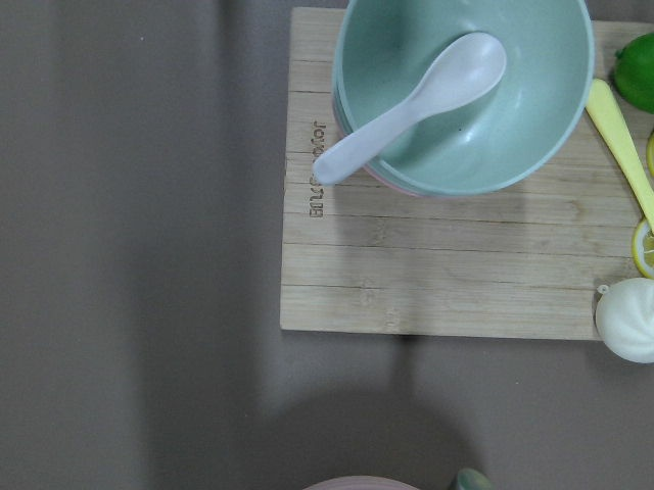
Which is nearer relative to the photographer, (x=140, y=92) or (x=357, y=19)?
(x=357, y=19)

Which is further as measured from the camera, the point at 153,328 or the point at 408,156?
the point at 153,328

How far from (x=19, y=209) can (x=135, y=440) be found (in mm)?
195

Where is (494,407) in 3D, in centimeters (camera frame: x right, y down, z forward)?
(12.6, 12.5, 35.9)

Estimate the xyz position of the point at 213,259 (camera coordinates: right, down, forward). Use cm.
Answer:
(-8.7, 1.2, 35.8)

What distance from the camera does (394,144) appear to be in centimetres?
28.6

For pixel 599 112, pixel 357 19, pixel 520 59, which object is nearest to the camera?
pixel 357 19

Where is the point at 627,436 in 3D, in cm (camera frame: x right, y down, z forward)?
(22.9, 14.8, 36.0)

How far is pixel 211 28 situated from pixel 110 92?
9.0cm

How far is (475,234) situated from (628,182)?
12.1 centimetres

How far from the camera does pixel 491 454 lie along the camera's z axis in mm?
359

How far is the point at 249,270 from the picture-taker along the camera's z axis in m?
0.358

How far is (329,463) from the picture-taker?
358 millimetres

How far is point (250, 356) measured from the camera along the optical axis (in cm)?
35.8

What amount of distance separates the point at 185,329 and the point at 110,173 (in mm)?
131

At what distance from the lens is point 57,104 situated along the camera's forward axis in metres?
0.357

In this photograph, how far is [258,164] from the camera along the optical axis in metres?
0.358

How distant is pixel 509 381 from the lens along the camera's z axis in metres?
0.359

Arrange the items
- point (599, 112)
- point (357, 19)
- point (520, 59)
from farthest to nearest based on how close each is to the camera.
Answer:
1. point (599, 112)
2. point (520, 59)
3. point (357, 19)

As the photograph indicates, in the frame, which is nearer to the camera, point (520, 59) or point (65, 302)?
point (520, 59)

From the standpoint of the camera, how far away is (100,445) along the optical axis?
357 mm

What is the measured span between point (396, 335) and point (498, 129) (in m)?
0.164

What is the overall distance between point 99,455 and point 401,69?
1.156 feet
